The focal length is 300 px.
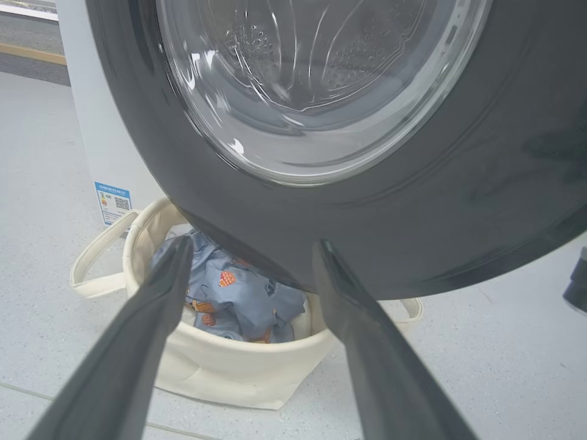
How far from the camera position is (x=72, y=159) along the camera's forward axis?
775 millimetres

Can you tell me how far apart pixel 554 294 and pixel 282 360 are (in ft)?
2.887

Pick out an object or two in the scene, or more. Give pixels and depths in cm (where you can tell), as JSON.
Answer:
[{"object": "clothes", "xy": [238, 293], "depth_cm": 36.0}, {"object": "door", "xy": [422, 201]}]

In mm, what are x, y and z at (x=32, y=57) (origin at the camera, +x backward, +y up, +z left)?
(-1051, 652, 1039)

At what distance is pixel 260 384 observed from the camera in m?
0.397

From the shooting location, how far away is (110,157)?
1.554ft

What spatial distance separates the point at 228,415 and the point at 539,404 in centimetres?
59.4

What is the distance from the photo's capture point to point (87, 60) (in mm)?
366

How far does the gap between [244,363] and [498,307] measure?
27.58 inches

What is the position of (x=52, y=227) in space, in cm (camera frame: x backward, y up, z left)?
(-60.0, -1.7, 52.6)

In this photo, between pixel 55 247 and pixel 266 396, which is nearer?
pixel 266 396

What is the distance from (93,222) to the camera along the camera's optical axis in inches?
25.10

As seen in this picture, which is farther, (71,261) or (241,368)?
(71,261)

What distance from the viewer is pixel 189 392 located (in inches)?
16.31

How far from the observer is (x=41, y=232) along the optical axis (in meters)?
0.584

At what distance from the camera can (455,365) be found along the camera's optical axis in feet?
2.035

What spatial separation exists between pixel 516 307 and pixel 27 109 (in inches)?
61.48

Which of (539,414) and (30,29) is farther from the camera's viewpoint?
(30,29)
